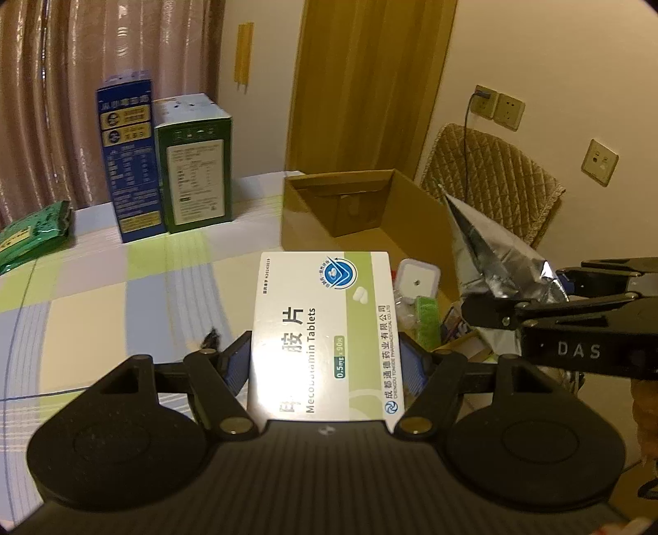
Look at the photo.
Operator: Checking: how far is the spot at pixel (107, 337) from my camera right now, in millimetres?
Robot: It's 328 millimetres away.
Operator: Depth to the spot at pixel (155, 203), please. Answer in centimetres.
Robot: Roughly 46.6 centimetres from the viewpoint.
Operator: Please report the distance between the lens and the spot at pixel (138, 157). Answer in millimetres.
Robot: 399 millimetres from the camera.
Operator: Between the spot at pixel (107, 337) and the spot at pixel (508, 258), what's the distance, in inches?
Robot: 17.7 inches or so.
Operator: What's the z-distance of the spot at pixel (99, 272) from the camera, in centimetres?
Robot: That's 40.7 centimetres.
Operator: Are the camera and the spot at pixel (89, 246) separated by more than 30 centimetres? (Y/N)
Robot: Y
